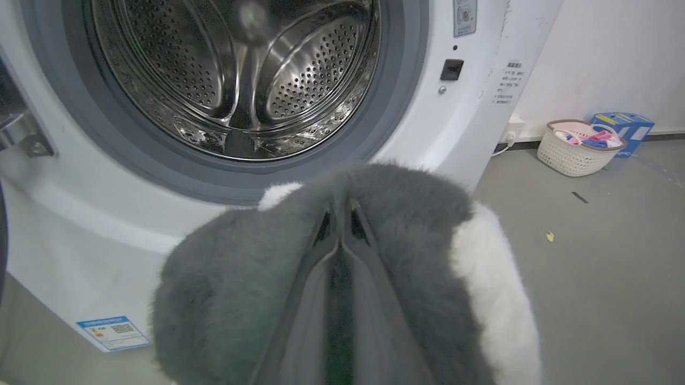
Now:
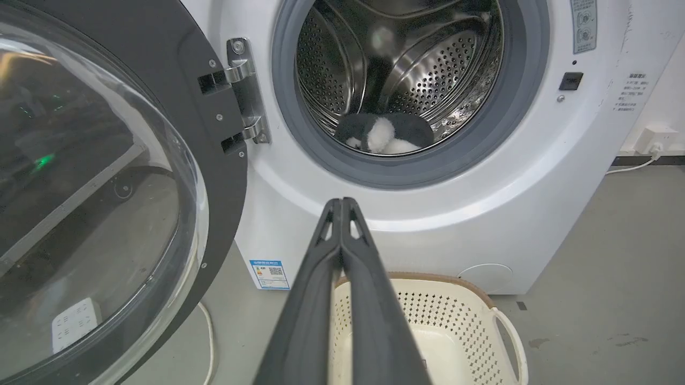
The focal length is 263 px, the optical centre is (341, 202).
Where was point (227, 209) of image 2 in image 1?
out of view
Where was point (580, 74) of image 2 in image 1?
[460, 61]
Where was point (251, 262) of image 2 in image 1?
[81, 324]
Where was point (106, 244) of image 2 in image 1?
out of view
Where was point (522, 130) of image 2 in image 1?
[406, 126]
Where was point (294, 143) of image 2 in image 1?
[98, 151]
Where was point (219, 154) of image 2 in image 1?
out of view
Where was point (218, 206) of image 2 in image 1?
out of view
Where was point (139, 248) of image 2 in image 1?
out of view
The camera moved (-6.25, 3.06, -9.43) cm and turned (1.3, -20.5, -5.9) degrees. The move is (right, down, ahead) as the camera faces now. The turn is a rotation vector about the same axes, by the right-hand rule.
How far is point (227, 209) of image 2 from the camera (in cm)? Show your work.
Match in image 1: out of view, so can't triangulate
Estimated depth ≈ 38.2 cm
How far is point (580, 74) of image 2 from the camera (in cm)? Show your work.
Match in image 1: (460, 61)
Lens distortion: too large to triangulate
Estimated depth ≈ 33.5 cm
